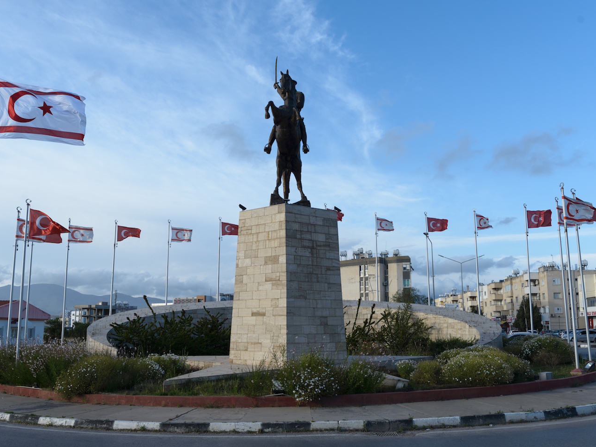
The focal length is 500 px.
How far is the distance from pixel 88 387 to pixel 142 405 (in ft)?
5.37

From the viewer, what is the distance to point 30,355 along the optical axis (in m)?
12.6

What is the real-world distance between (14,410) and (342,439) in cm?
664

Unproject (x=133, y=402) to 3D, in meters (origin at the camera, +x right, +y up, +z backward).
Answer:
(-3.37, -3.67, -10.21)

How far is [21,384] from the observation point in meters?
12.3

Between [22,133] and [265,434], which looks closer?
[265,434]

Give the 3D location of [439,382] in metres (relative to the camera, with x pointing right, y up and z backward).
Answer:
(3.37, -3.79, -11.89)

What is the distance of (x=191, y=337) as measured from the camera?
60.5 feet

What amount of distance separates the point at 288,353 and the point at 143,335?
294 inches

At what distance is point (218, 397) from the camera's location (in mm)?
9854

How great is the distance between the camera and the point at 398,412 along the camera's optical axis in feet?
30.4

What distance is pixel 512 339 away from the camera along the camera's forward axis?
23016mm

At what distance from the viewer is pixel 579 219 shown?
1583 centimetres

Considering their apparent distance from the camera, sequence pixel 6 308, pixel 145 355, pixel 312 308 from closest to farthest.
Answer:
pixel 312 308, pixel 145 355, pixel 6 308

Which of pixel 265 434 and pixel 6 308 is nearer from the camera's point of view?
pixel 265 434

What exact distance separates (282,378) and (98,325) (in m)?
11.8

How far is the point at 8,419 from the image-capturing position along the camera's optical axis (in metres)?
9.34

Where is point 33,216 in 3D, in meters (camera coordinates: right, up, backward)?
(-8.80, 0.24, -16.60)

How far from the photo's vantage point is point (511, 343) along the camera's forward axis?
66.8 feet

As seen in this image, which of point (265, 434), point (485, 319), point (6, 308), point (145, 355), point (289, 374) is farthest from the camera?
point (6, 308)

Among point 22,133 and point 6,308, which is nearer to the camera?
point 22,133

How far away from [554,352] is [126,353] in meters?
14.9

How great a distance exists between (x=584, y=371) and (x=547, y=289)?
68371 millimetres
